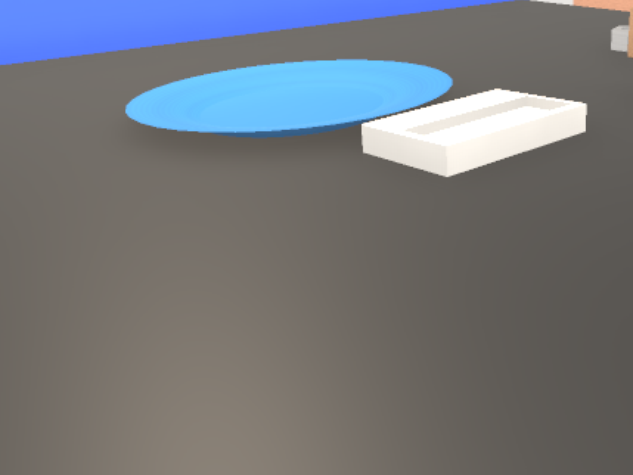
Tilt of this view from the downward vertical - 68°
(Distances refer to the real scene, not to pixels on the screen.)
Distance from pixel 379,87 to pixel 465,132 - 15.6 cm
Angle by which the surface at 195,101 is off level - 19°
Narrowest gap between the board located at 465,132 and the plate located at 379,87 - 0.8 cm
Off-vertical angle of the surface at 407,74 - 79°
